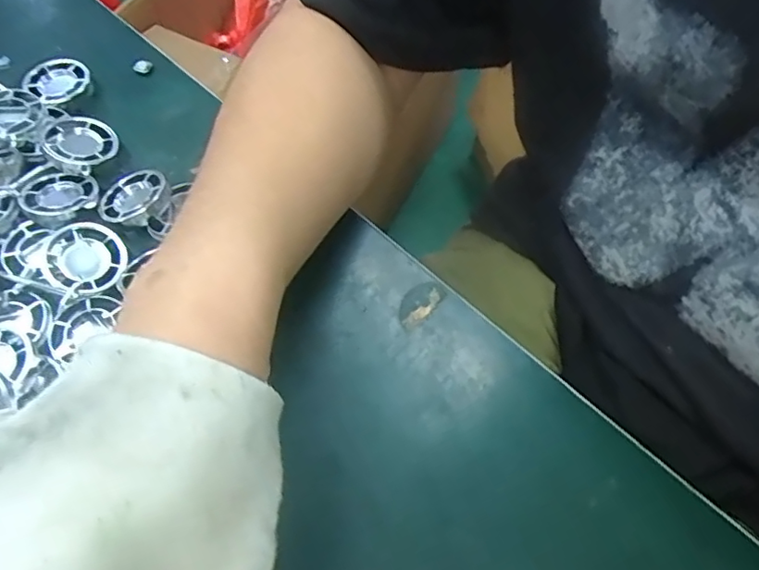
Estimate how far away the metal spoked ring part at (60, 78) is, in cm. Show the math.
Edge pixels: (21, 82), (90, 82)
Physical size ≈ 4.3 cm
Size in the image = 90 − 21 = 69 px
Focal length ≈ 600 px
Distance = focal length × physical size / size in the image = 600 × 4.3 / 69 = 37.4 cm
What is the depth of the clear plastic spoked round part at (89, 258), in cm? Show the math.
Edge pixels: (38, 257), (128, 257)
Physical size ≈ 4.6 cm
Size in the image = 128 − 38 = 90 px
Distance = focal length × physical size / size in the image = 600 × 4.6 / 90 = 30.7 cm
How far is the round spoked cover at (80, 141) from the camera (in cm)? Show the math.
Edge pixels: (42, 140), (119, 144)
Physical size ≈ 4.5 cm
Size in the image = √((119 − 42)² + (144 − 140)²) = 77 px
Distance = focal length × physical size / size in the image = 600 × 4.5 / 77 = 35.1 cm
